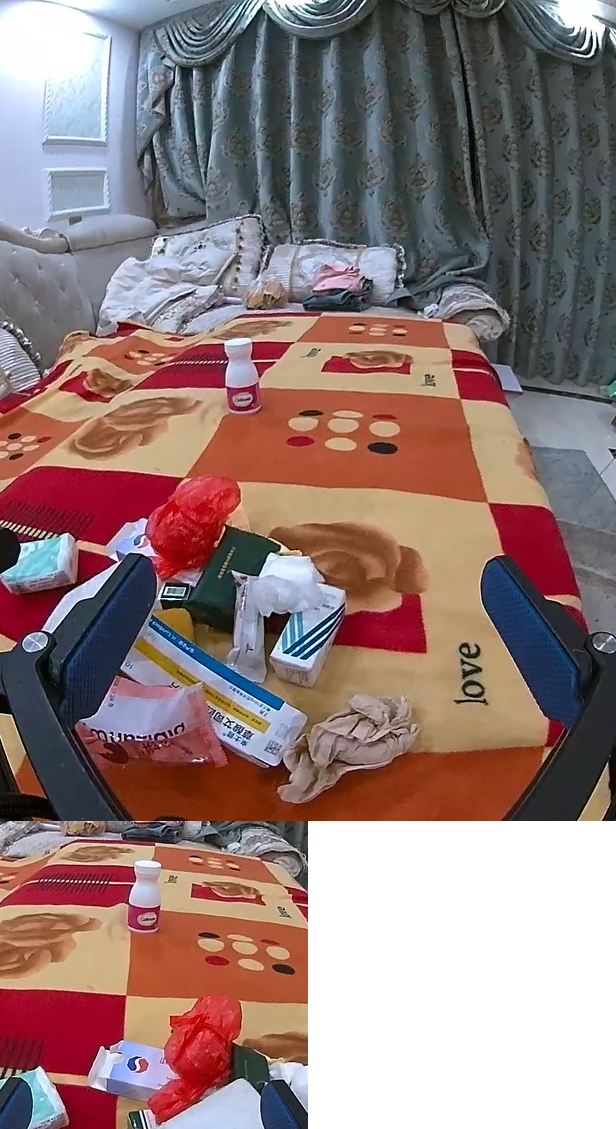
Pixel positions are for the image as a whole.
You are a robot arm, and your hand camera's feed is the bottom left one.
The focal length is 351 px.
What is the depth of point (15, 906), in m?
0.578
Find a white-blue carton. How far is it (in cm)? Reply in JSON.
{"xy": [134, 1072], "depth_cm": 28.7}
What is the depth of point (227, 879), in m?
0.794
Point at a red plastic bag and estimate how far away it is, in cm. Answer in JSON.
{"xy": [202, 1041], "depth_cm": 26.2}
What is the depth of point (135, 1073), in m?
0.287
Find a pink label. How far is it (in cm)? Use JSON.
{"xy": [146, 905], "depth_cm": 50.5}
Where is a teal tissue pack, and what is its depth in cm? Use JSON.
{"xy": [44, 1102], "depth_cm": 24.0}
